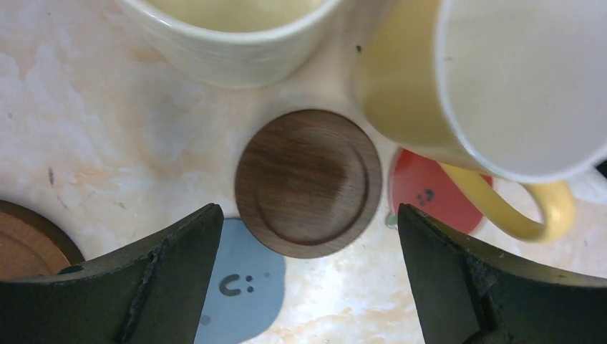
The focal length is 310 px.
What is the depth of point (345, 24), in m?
0.177
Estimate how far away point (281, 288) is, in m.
0.199
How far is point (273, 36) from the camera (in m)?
0.091
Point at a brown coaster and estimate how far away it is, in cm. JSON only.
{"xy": [308, 172], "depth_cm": 18.3}
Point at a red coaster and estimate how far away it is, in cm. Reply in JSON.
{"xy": [422, 186], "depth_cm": 20.6}
